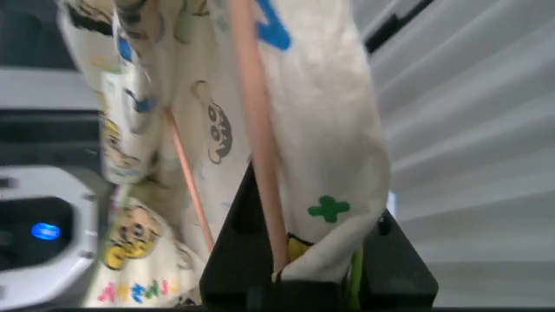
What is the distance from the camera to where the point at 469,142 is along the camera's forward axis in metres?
1.099

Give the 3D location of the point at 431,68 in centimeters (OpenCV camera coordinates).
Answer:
(69.9, -38.2, 123.6)

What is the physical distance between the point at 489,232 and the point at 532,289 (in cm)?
19.8

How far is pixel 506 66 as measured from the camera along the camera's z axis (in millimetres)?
986

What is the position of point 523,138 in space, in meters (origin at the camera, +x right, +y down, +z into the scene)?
(0.845, -0.057, 0.937)

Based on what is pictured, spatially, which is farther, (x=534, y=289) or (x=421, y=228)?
(x=421, y=228)

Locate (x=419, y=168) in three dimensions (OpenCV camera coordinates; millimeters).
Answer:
(679, 62, 1304)

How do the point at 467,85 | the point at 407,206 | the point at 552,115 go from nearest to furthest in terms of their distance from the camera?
the point at 552,115 < the point at 467,85 < the point at 407,206

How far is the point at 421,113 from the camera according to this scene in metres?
1.294

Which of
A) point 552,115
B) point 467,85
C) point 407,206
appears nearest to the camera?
point 552,115

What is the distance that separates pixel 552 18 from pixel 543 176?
49.4cm

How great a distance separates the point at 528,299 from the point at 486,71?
0.801 metres

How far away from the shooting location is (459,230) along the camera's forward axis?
112.9cm

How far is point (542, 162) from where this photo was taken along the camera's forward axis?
89.1cm

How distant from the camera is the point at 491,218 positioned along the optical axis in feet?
3.347

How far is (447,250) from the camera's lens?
1.168 meters

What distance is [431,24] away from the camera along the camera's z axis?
4.057ft

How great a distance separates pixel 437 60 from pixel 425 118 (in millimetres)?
253

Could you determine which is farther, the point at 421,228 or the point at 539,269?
the point at 421,228

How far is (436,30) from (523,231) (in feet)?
2.816

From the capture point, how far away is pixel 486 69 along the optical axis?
1.045 m

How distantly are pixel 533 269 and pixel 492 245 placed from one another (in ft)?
0.412

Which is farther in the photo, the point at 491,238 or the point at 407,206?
the point at 407,206
